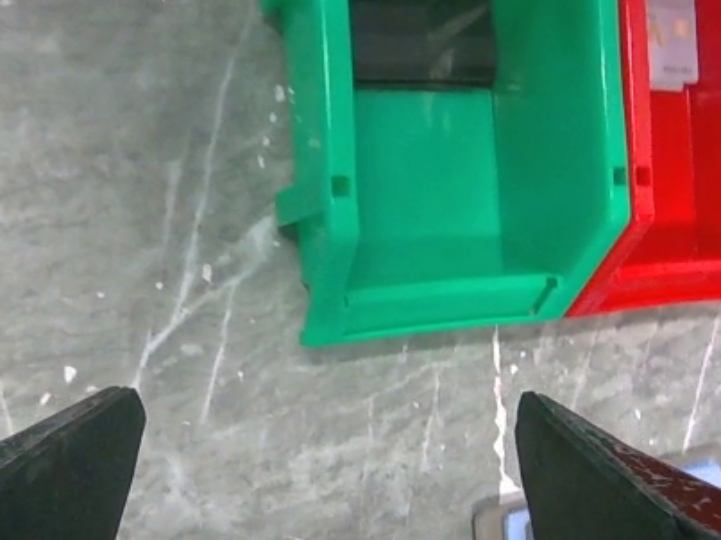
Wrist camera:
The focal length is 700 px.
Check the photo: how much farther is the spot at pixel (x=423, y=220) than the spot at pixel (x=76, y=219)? About 5.2 cm further away.
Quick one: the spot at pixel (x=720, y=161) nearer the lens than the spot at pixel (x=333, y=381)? No.
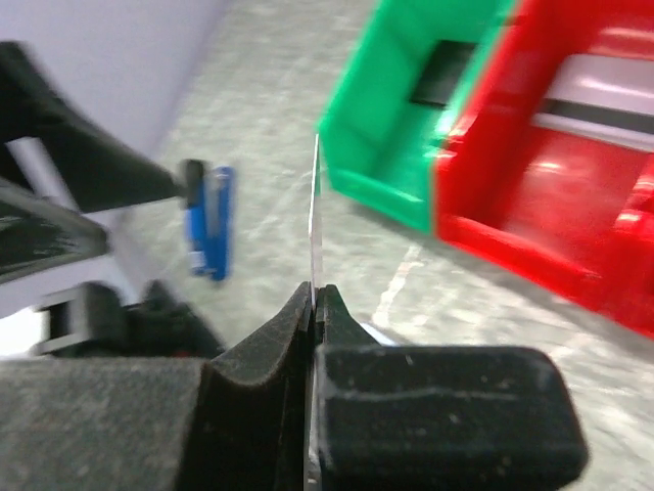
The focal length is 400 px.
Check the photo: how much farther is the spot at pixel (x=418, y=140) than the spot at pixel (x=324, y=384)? About 33.7 cm further away.
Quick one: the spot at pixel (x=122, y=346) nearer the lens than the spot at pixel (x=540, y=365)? No.
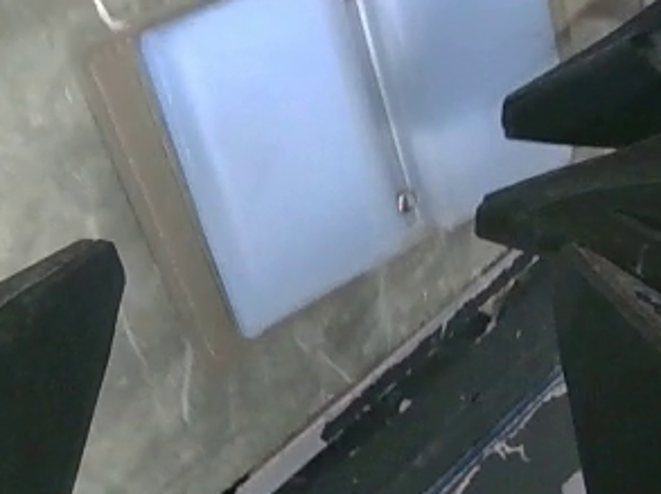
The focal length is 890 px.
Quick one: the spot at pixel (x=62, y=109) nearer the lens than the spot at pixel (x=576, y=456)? Yes.
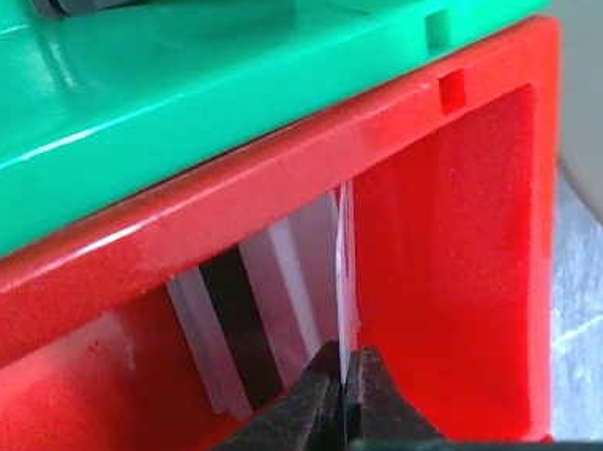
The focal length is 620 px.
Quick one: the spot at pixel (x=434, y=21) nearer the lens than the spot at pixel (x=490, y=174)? Yes.
